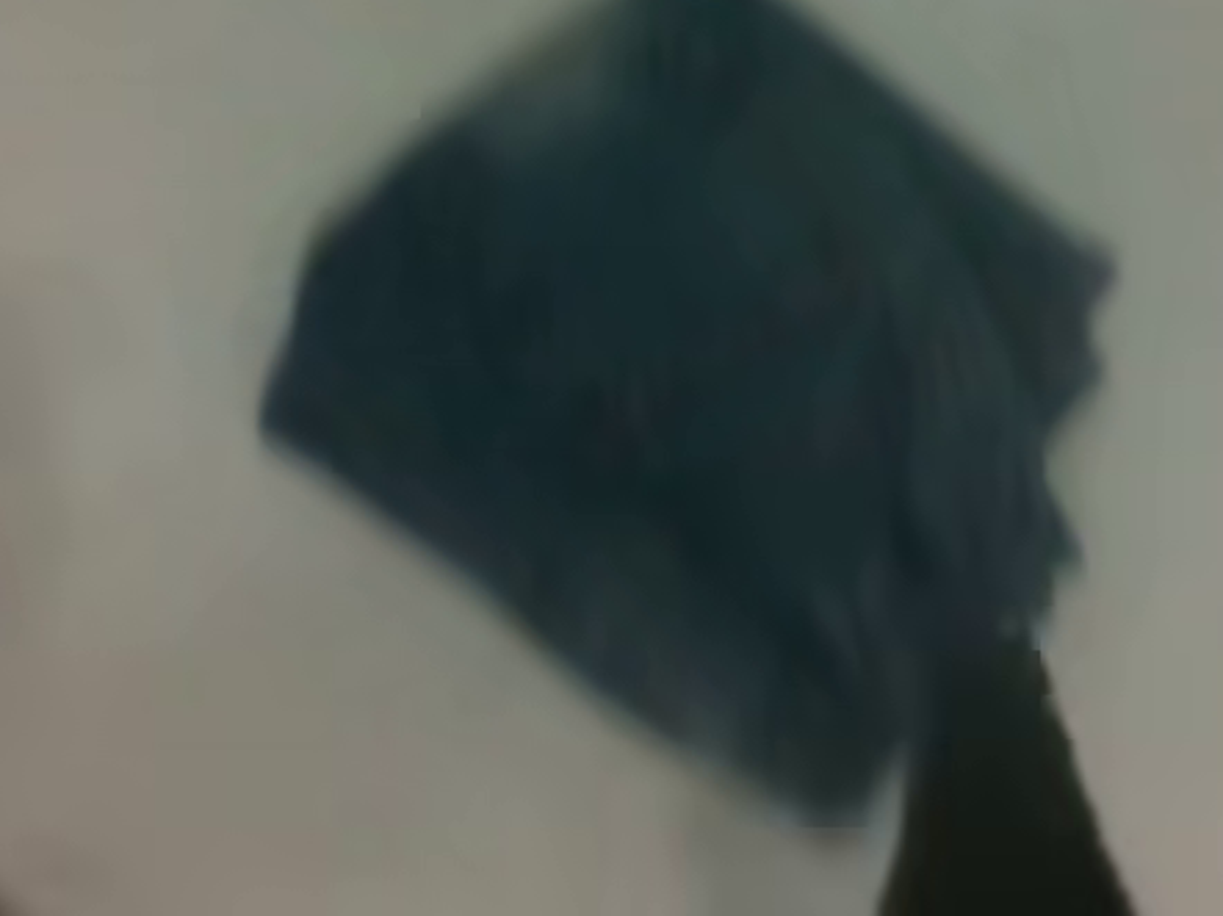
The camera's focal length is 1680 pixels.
I'm about to grab the denim near [682, 341]. How wide is it (cm)? Reply in plain English.
Answer:
27.1cm
